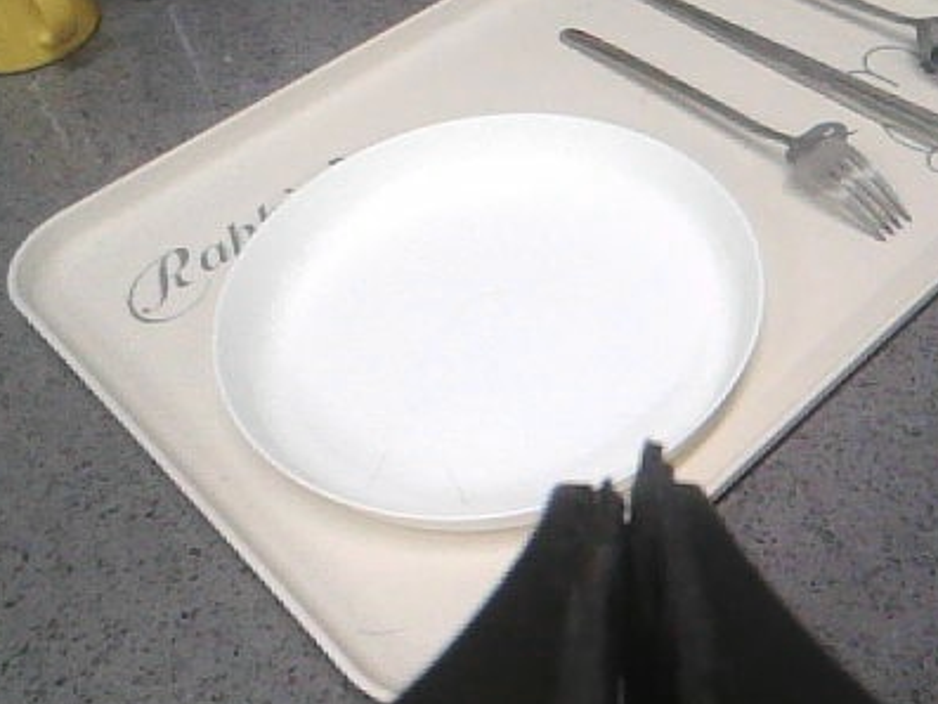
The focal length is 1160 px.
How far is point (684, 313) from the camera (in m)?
0.398
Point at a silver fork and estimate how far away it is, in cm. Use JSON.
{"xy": [832, 176], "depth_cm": 44.5}
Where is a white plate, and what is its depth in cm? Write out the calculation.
Pixel: (502, 301)
Endpoints: (240, 425), (738, 208)
Size in pixels = sqrt((738 - 240)^2 + (425 - 208)^2) = 543 px
Physical size: about 18.2 cm
Distance from the camera = focal length * physical size / size in pixels = 1160 * 18.2 / 543 = 38.9 cm
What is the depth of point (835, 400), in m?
0.377
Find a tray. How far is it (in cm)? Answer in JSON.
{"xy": [119, 277], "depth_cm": 43.1}
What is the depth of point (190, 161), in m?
0.466
